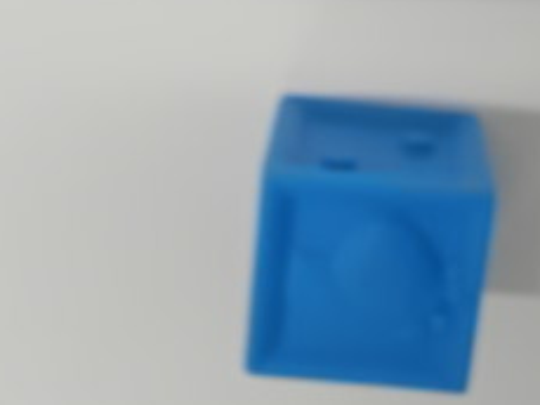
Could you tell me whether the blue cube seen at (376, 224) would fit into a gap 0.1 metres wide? Yes
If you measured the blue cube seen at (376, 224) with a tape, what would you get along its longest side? It's about 7.3 centimetres long.
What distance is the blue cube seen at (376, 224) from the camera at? The blue cube seen at (376, 224) sits about 27.0 centimetres away.
